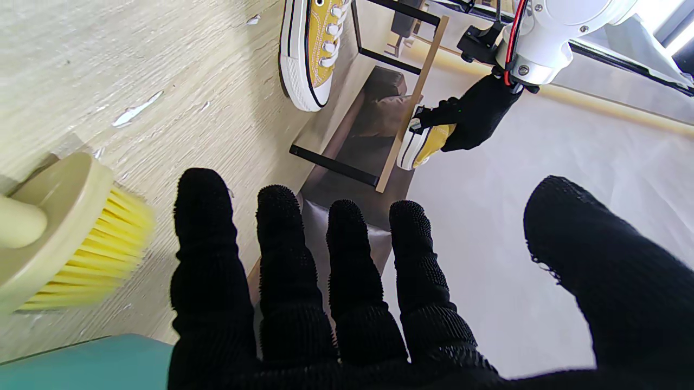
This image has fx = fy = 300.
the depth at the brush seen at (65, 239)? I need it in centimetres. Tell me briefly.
In this image, the depth of the brush seen at (65, 239) is roughly 14.1 centimetres.
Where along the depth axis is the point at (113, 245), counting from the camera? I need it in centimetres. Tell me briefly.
The range from the camera to the point at (113, 245) is 18.2 centimetres.
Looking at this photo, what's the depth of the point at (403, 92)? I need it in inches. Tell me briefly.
Measured from the camera, the point at (403, 92) is 31.5 inches away.
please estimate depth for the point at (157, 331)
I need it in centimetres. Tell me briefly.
The estimated depth of the point at (157, 331) from the camera is 31.0 centimetres.
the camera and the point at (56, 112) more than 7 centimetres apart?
Yes.
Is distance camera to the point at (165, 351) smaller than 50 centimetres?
Yes.
